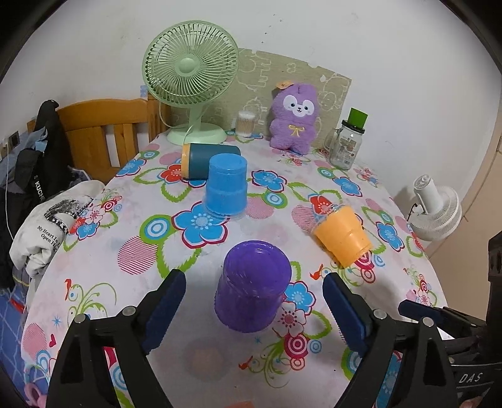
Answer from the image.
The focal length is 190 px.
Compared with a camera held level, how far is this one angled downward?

Approximately 38 degrees.

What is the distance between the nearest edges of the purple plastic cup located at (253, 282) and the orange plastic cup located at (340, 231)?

Approximately 11.8 cm.

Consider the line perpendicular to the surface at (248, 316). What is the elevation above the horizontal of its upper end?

Approximately 7 degrees.

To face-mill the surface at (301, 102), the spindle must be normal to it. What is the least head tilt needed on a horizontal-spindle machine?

Approximately 40 degrees.

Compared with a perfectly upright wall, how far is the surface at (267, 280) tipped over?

Approximately 84 degrees.

